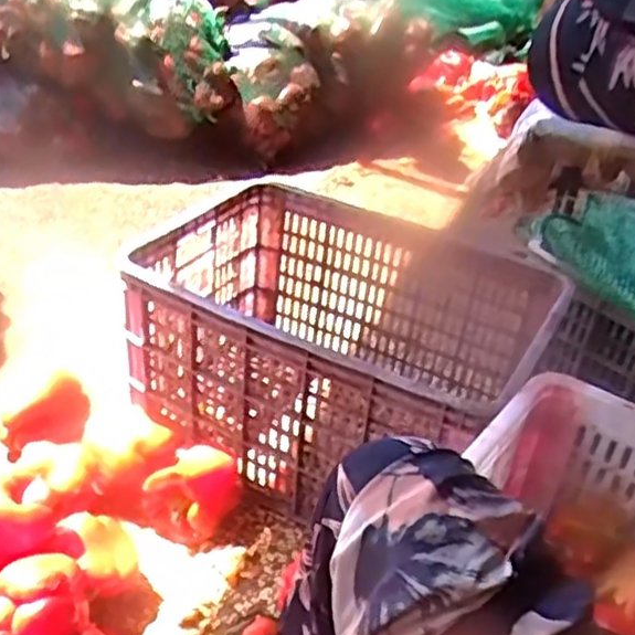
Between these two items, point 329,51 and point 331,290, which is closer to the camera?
point 331,290

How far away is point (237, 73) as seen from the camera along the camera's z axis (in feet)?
6.465

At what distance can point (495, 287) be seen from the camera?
1.137 metres

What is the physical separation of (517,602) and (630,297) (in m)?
0.674

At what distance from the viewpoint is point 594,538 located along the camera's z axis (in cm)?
82.1

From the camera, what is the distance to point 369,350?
1.311 metres

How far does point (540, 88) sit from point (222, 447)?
111.3 centimetres

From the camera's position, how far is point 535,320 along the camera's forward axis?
1140mm

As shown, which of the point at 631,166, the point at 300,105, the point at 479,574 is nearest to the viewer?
the point at 479,574

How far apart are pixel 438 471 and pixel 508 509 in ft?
0.158

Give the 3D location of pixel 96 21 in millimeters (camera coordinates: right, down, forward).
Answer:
(-495, -663, 1741)

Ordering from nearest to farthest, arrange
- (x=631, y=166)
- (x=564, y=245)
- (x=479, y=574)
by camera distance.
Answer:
(x=479, y=574) < (x=564, y=245) < (x=631, y=166)

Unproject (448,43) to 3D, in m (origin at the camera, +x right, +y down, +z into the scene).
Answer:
(0.388, -0.809, 2.309)

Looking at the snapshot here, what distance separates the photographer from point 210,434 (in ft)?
3.450

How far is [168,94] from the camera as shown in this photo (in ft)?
5.960

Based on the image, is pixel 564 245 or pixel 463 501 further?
pixel 564 245

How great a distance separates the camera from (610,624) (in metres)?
0.737

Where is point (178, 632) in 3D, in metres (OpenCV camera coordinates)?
(-0.157, 0.354, 0.878)

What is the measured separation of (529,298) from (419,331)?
0.670ft

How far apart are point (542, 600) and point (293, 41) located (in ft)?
6.468

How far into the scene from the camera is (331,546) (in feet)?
1.601

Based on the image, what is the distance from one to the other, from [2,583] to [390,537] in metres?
0.459

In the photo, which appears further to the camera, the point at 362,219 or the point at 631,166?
the point at 631,166
